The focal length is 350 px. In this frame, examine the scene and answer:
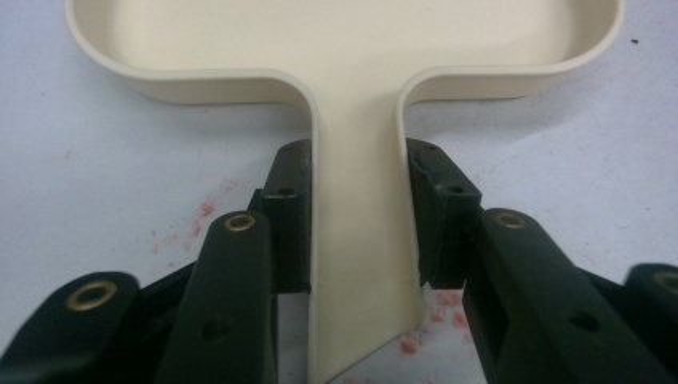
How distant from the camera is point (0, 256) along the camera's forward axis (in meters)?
0.103

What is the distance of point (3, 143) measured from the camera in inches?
4.45

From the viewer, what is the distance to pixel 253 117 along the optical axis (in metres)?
0.117

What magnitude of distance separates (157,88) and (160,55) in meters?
0.022

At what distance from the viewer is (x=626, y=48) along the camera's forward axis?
128 mm

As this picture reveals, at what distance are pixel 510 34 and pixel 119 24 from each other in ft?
0.423

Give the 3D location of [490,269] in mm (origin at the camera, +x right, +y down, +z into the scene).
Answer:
(27, 14, 61)

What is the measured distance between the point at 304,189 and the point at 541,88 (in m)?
0.085

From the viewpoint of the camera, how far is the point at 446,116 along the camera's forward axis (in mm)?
118

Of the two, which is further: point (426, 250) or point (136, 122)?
point (136, 122)

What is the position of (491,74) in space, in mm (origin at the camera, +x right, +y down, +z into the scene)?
(41, -32, 92)

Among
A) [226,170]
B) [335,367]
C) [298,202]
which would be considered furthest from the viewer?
[226,170]

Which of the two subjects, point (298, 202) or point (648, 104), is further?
point (648, 104)

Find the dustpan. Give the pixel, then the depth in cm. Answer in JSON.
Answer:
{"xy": [357, 240], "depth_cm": 9.7}

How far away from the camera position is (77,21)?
95 mm

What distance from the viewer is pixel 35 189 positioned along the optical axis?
10.9 cm

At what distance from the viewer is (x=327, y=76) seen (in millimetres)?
110

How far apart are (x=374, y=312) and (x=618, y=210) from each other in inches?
3.39
